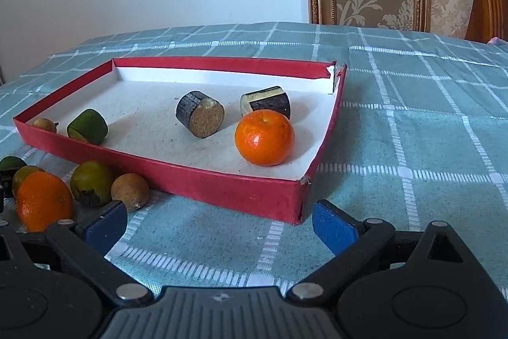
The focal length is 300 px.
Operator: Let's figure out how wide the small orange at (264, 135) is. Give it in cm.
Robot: 4.4
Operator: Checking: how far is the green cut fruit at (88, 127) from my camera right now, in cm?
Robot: 25.7
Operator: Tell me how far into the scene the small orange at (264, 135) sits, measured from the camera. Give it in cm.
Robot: 20.7
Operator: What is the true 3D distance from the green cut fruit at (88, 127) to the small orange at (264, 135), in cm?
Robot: 15.9
